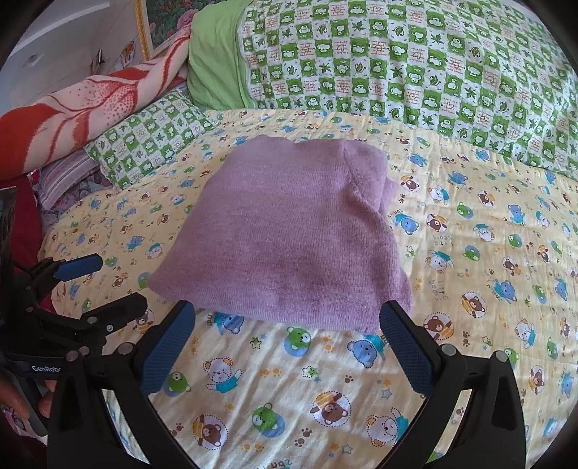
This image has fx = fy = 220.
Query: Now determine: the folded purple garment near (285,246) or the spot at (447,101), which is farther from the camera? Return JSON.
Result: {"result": "spot at (447,101)"}
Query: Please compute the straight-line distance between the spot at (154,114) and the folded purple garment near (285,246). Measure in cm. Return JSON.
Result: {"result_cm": 59.3}
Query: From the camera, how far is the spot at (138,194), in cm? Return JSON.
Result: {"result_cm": 42.1}
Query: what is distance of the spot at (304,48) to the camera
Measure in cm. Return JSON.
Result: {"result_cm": 36.1}
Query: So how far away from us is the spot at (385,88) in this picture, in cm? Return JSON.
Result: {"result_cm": 35.1}
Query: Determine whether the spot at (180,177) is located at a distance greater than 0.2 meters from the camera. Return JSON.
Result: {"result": true}
